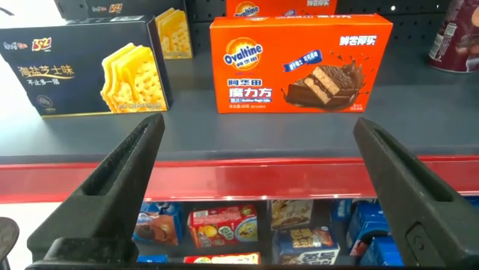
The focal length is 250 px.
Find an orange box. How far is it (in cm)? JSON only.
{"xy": [300, 64], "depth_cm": 25.5}
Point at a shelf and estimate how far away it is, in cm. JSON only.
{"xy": [224, 142], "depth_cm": 24.9}
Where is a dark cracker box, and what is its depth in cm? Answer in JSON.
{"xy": [82, 67], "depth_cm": 26.0}
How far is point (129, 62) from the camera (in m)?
0.252
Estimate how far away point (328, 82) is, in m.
0.265
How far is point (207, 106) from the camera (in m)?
0.309
